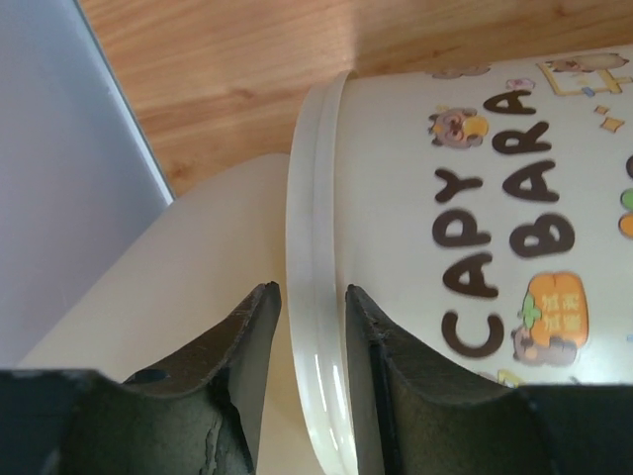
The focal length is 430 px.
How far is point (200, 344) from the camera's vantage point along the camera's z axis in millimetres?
90

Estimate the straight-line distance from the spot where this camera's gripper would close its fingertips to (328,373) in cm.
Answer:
3.4

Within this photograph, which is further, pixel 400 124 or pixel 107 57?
pixel 107 57

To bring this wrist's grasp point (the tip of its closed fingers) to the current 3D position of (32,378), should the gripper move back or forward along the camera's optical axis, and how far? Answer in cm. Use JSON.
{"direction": "back", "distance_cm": 11.5}

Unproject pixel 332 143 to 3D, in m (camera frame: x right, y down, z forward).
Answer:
(0.006, -0.038, 0.173)

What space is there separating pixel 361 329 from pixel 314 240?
60 millimetres

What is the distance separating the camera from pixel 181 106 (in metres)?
0.37

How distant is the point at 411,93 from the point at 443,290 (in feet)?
0.30

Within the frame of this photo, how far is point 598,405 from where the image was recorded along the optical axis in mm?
33

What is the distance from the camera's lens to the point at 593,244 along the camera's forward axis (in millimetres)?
142

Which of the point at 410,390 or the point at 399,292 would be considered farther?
the point at 399,292

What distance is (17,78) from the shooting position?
0.33 metres

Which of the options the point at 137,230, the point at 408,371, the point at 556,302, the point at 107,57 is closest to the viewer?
the point at 408,371

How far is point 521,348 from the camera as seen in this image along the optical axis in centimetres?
14.3

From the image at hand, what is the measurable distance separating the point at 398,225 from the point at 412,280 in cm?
2.1

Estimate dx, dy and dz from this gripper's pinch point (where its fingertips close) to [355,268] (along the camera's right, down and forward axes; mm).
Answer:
(17, -7, 9)

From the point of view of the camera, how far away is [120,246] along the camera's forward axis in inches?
16.43

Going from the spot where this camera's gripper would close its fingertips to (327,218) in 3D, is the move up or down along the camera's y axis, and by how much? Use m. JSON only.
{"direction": "up", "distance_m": 0.026}

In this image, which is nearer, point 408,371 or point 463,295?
point 408,371

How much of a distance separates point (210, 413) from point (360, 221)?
0.398 feet

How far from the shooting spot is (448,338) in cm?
14.9

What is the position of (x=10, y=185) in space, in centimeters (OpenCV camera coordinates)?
(-23.6, -4.0, 32.4)

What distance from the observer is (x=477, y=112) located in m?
0.18

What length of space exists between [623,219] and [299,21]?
0.25 metres

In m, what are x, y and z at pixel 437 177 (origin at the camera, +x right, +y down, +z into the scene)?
(0.046, -0.023, 0.163)

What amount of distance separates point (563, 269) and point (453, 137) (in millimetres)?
64

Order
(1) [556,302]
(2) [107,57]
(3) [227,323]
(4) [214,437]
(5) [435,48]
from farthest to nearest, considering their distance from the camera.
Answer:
(2) [107,57]
(5) [435,48]
(1) [556,302]
(3) [227,323]
(4) [214,437]
